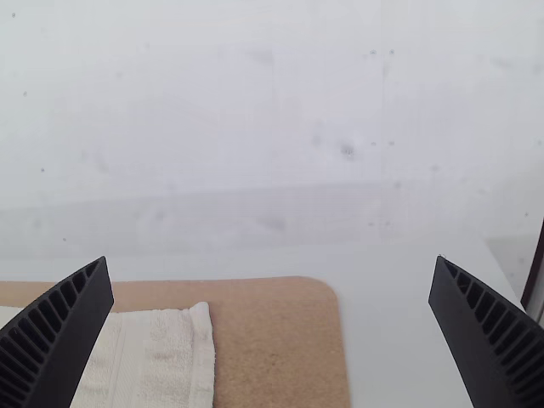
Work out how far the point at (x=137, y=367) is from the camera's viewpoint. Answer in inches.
Maybe 14.1 inches.
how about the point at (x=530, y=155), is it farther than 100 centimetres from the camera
no
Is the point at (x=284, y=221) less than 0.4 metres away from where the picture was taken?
no
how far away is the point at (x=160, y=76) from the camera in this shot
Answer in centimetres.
65.8 centimetres.
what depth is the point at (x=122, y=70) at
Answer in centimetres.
Looks like 64.9 centimetres.
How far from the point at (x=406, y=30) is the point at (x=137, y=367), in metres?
Around 0.562 metres, point to point.
